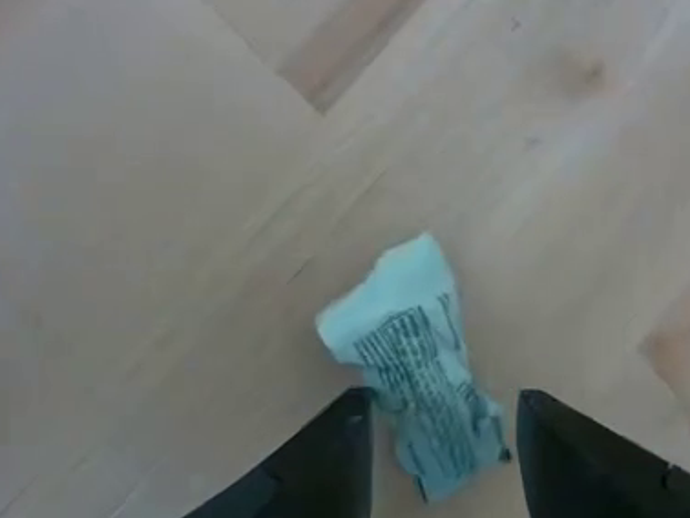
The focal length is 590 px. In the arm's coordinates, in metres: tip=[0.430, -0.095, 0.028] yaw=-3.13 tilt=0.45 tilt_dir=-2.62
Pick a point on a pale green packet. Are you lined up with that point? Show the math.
Pale green packet: pixel (391, 325)
Where the gripper would land: (444, 411)
Offset right in the image ≈ -0.011 m
Offset up in the image ≈ 0.017 m
Image right, in the arm's axes = (cos(yaw), sin(yaw)) = (cos(-3.13), sin(-3.13)) = (-1.000, -0.012)
Image up, in the arm's axes = (-sin(yaw), cos(yaw)) = (0.012, -1.000)
Move = offset right × image right + offset up × image up = -0.011 × (-1.000, -0.012) + 0.017 × (0.012, -1.000) = (0.011, -0.017) m
Goal = tip + move = (0.430, -0.095) + (0.011, -0.017) = (0.441, -0.112) m
Distance to move = √(0.011² + (-0.017)²) = 0.02025 m
Lined up (within 0.02 m)? 0.02025 ≥ 0.02, so no
